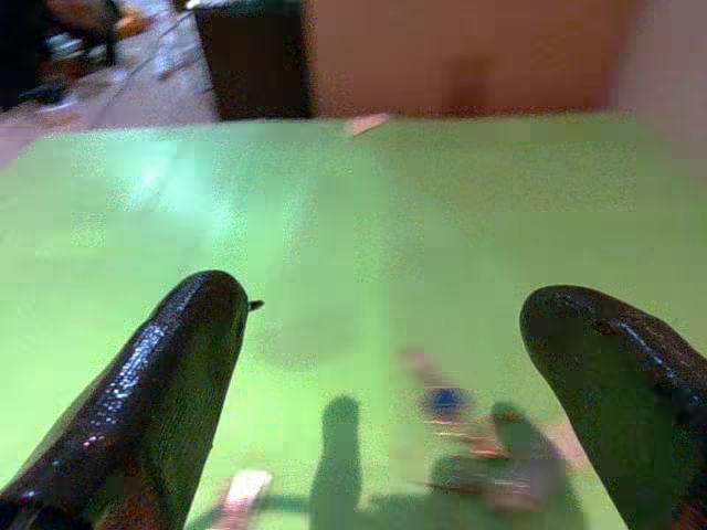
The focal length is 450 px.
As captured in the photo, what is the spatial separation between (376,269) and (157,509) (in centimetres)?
23.9

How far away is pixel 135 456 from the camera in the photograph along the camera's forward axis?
56 mm

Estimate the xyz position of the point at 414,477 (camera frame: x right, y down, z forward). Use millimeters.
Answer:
(29, 94, 191)

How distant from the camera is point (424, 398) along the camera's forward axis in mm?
220

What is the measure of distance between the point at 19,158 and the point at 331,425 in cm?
42.9

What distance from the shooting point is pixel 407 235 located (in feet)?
1.060

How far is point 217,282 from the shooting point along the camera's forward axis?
0.091 metres

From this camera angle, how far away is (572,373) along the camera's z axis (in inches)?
3.36

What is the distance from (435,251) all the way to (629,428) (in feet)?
0.790

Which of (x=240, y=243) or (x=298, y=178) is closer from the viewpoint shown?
(x=240, y=243)

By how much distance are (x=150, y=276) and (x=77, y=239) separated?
0.083 m

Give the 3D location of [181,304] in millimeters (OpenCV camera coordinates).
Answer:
(-30, 8, 81)

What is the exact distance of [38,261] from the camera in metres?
0.314

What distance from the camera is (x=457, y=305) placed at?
10.60 inches

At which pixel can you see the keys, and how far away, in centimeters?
[464,443], 20.1 centimeters

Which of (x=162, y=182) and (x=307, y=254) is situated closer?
(x=307, y=254)

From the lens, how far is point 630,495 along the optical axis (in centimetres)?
7.3

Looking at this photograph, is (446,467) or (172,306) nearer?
(172,306)
